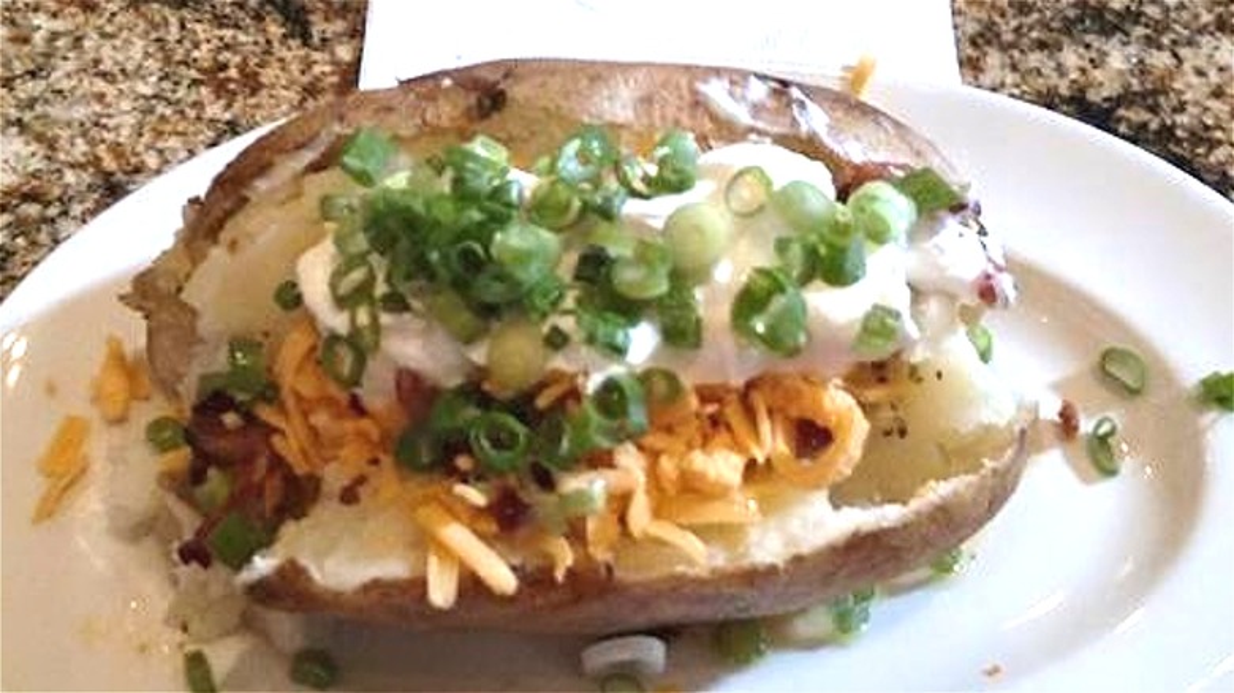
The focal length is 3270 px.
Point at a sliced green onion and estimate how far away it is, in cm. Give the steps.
Position in the image: (771, 312)
Opposite edges: (752, 272), (791, 355)
Size in pixels = √((791 − 752)² + (355 − 272)²) = 92 px
Physical size ≈ 1.4 cm
Distance = focal length × physical size / size in pixels = 3270 × 1.4 / 92 = 49.8 cm
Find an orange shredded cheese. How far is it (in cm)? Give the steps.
Position in the image: (62, 464)
Opposite edges: (41, 521), (79, 416)
Size in pixels = √((79 − 41)² + (521 − 416)²) = 112 px
Physical size ≈ 1.8 cm
Distance = focal length × physical size / size in pixels = 3270 × 1.8 / 112 = 52.6 cm
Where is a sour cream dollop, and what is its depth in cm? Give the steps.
Position in the image: (752, 244)
Opposite edges: (321, 326), (999, 257)
Size in pixels = √((999 − 321)² + (326 − 257)²) = 682 px
Physical size ≈ 10.3 cm
Distance = focal length × physical size / size in pixels = 3270 × 10.3 / 682 = 49.4 cm
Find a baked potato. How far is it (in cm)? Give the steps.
Position in the image: (554, 345)
Opposite edges: (149, 358), (972, 345)
Size in pixels = √((972 − 149)² + (358 − 345)²) = 823 px
Physical size ≈ 12.4 cm
Distance = focal length × physical size / size in pixels = 3270 × 12.4 / 823 = 49.3 cm
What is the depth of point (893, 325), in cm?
49.6
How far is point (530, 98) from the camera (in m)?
0.514
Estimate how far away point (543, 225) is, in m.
0.492
